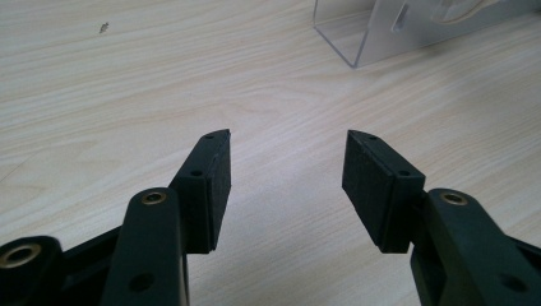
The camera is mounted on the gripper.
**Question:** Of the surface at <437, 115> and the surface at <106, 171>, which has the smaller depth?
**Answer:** the surface at <106, 171>

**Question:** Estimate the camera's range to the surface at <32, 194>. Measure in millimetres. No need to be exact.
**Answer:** about 154 mm

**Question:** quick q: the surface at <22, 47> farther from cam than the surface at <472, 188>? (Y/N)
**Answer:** Y

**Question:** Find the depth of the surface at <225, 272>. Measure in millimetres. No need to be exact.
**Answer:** about 136 mm

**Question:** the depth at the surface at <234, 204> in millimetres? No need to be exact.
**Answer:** about 155 mm

